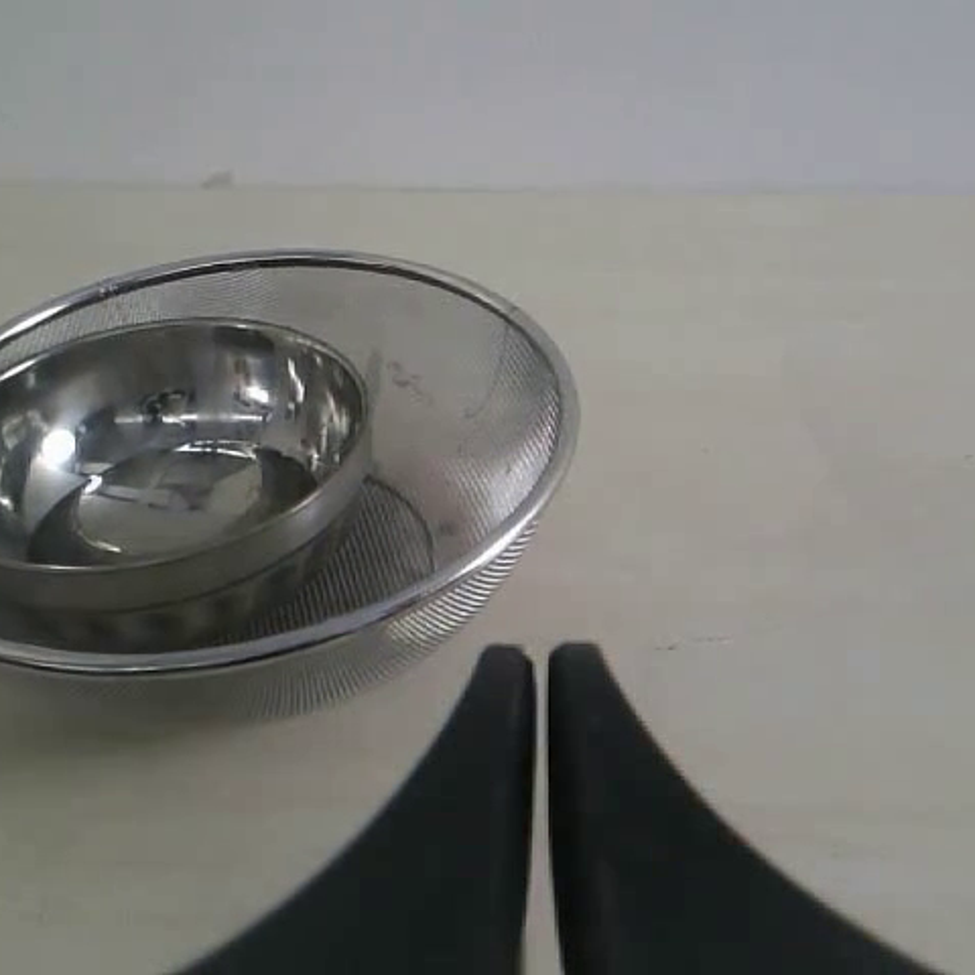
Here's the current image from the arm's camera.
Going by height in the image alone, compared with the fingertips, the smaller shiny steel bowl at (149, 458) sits higher.
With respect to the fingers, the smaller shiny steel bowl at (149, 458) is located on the left.
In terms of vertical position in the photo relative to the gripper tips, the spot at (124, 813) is further down.
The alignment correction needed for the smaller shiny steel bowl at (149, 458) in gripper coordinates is 13.0cm to the left and 4.6cm down.
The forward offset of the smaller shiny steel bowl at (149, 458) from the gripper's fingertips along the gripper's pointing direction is 20.8cm.
